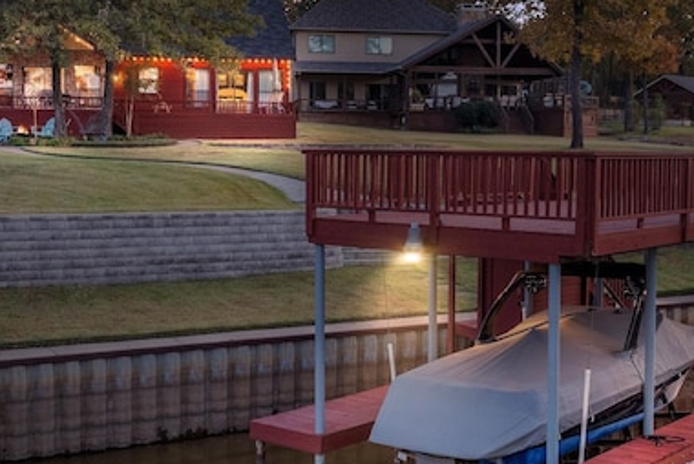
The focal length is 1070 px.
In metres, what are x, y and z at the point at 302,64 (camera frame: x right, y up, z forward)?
(-2.97, 11.07, 70.74)

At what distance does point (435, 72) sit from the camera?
65994 millimetres

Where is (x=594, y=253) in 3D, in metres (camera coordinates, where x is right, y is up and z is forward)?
(2.72, -0.23, 11.98)

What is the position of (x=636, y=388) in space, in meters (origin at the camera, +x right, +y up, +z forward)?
(4.11, -2.22, 15.51)

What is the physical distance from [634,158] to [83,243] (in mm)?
15441

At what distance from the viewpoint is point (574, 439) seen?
1443 cm

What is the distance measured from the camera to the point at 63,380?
18.2 m

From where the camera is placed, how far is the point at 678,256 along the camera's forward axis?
110ft

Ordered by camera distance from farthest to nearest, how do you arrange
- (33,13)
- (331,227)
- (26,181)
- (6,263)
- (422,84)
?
(422,84)
(33,13)
(26,181)
(6,263)
(331,227)

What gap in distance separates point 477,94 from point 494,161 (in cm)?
5857

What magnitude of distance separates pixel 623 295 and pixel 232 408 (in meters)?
8.04

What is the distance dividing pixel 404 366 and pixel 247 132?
31389mm

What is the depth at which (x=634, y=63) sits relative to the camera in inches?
2166

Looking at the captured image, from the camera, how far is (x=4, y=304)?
859 inches

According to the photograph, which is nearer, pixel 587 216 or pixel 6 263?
pixel 587 216

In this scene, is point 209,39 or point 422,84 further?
point 422,84

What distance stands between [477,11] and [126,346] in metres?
60.0

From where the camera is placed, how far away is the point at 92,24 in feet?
139

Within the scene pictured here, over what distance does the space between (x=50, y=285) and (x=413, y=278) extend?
9.06 meters

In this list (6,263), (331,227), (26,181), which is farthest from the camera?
(26,181)

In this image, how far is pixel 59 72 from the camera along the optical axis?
45351 millimetres

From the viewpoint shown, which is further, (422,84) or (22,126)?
(422,84)

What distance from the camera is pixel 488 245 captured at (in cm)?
1296
